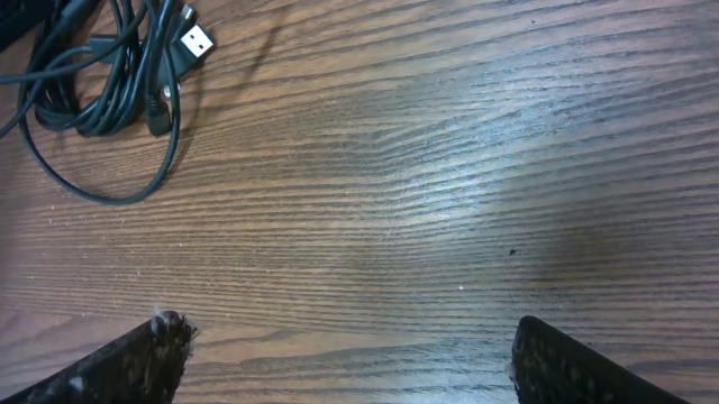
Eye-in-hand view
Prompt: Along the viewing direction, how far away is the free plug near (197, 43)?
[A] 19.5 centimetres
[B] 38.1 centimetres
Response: A

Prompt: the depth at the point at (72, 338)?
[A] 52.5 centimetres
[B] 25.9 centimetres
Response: B

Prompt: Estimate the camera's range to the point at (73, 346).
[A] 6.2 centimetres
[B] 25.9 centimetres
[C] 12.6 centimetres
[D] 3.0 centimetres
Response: B

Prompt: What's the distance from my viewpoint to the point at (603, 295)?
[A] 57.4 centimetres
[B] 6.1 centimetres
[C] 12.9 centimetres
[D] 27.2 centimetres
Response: C

